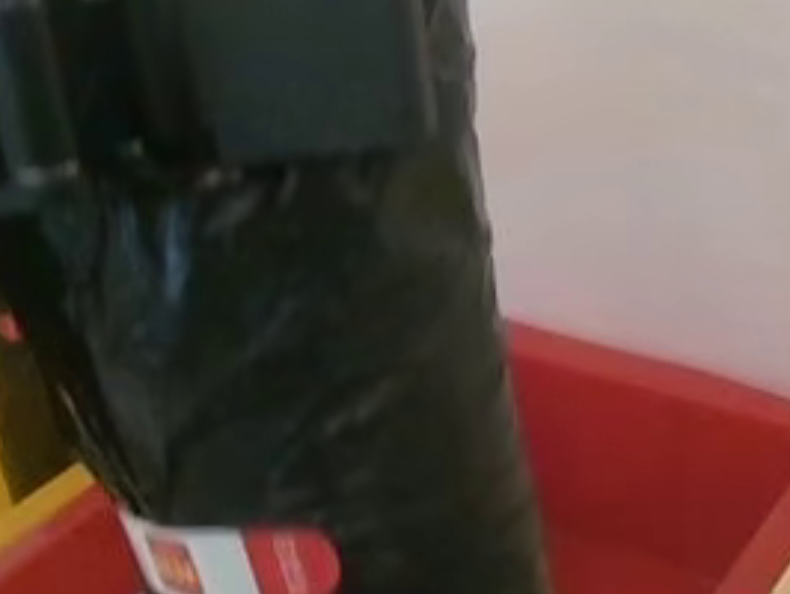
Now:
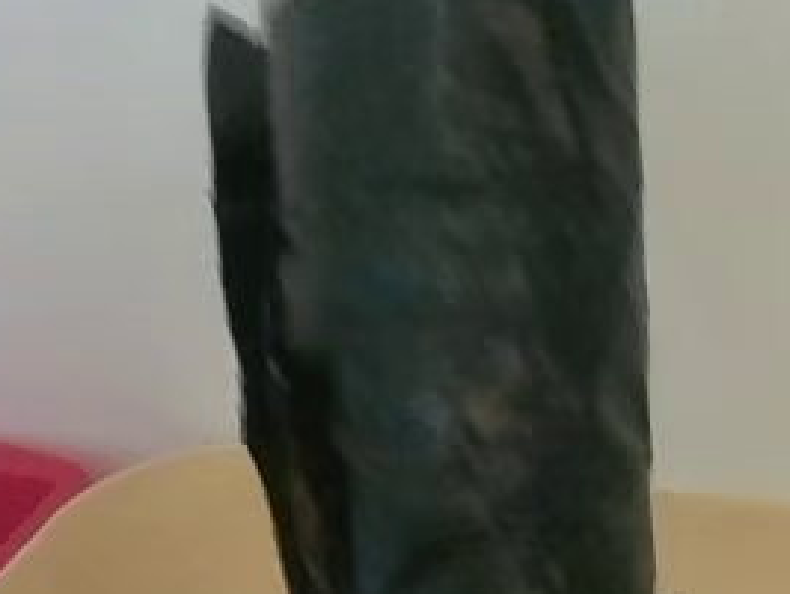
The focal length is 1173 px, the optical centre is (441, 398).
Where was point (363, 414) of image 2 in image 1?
moved
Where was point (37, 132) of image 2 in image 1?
out of view
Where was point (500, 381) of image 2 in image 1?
moved
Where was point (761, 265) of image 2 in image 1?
out of view
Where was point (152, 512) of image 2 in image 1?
out of view
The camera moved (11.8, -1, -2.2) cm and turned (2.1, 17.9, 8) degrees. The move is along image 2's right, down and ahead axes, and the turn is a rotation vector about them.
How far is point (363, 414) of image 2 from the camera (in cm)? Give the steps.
Match in image 1: it moved, so can't triangulate
Estimated depth ≈ 12.3 cm
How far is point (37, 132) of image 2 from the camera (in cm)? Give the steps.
Match in image 1: out of view, so can't triangulate
Estimated depth ≈ 32.1 cm
